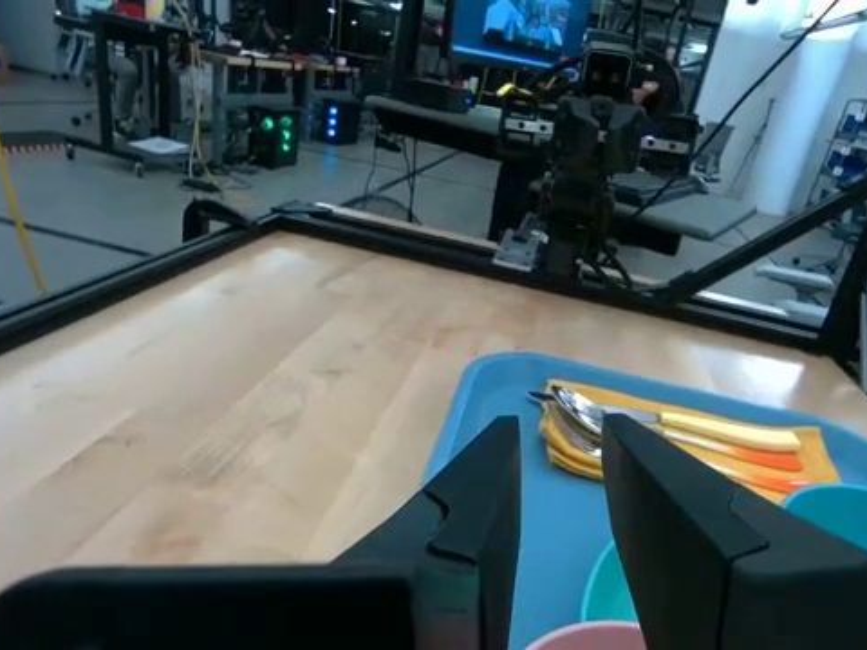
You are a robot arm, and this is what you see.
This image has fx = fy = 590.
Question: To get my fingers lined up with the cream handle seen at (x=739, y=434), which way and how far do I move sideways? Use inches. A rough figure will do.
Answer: 7 in to the right.

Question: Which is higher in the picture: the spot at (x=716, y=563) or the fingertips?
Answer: In the picture, the fingertips appear higher than the spot at (x=716, y=563).

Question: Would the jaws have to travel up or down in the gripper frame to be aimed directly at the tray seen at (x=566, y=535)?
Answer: The gripper should go down.

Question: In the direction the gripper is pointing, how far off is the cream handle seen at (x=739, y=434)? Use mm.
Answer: I'd say 310 mm.

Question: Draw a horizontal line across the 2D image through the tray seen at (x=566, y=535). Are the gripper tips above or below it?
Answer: In the 2D image, the gripper tips are above the tray seen at (x=566, y=535).

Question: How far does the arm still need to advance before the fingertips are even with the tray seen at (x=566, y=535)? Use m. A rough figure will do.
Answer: Around 0.18 m forward.

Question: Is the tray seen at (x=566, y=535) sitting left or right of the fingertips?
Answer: Confirmed: right.

